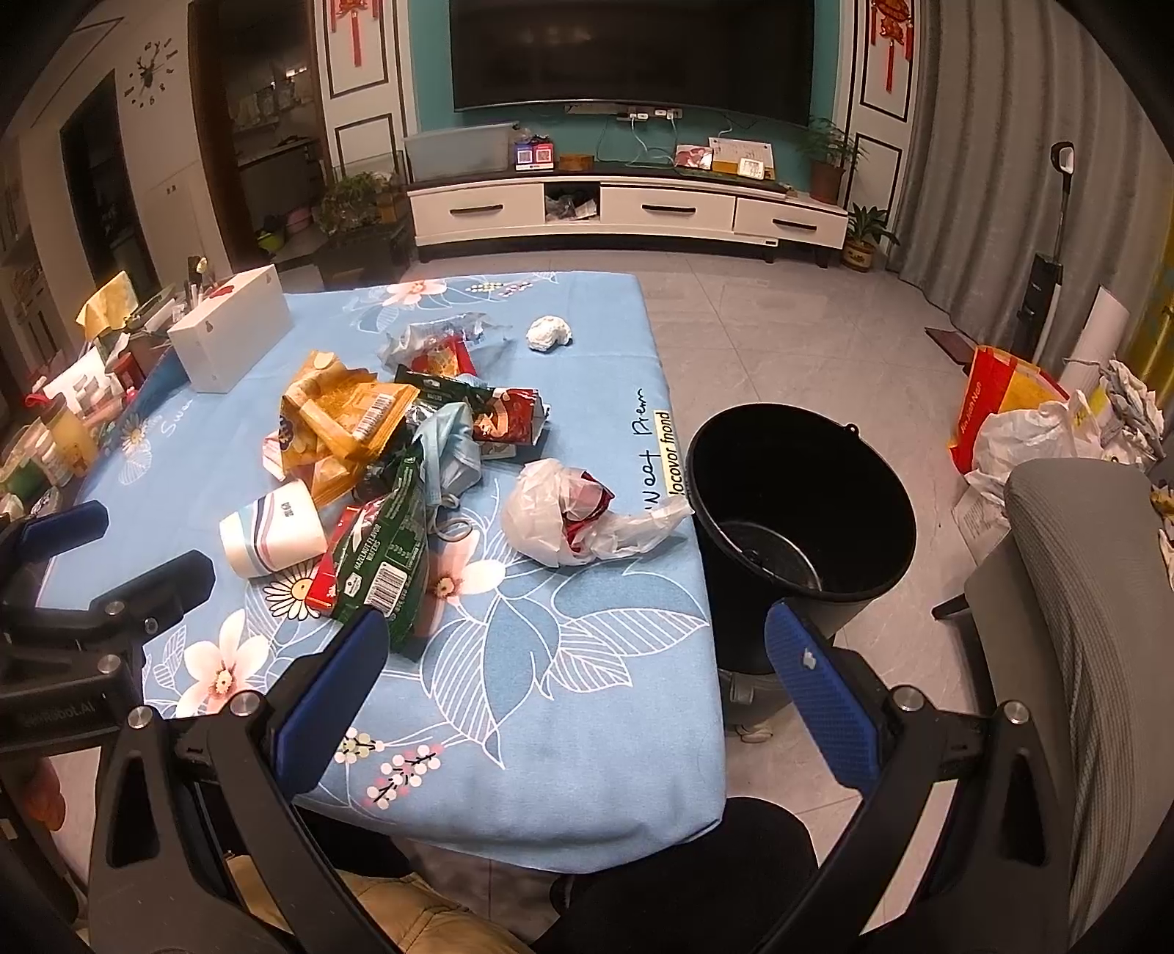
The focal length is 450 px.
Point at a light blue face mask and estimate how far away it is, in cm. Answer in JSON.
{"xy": [446, 435], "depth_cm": 32.7}
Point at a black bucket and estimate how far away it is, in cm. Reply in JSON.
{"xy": [805, 514], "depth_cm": 46.4}
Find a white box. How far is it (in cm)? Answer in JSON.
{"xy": [221, 336], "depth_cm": 45.7}
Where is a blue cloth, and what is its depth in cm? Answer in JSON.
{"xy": [564, 693], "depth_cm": 25.4}
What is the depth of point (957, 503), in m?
0.861
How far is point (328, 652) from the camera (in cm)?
8.2
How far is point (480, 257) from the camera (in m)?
1.847
